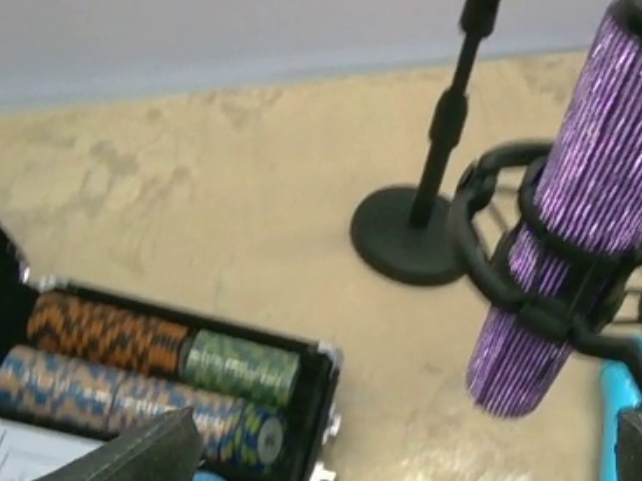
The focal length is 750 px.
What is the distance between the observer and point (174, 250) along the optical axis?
607 millimetres

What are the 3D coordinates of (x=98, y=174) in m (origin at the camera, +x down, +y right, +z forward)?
(-0.052, -0.177, 0.657)

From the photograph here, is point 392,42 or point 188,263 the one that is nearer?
point 188,263

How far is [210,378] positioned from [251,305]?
0.334 ft

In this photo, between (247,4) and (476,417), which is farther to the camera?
(247,4)

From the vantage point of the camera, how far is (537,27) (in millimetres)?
902

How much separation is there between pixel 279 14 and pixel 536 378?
0.562 meters

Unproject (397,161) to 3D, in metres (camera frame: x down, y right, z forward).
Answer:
(-0.074, 0.075, 0.717)

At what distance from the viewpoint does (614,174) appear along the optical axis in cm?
21.2

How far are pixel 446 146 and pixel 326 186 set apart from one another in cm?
14.7

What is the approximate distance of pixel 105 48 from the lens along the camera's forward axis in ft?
2.385

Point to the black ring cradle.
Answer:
(481, 250)

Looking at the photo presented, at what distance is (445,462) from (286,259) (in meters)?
0.209

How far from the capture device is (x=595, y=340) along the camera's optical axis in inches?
8.87

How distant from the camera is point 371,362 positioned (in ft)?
1.817

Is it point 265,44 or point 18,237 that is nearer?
point 18,237

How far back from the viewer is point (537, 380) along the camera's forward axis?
29.1cm

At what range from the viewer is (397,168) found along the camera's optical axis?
0.709m
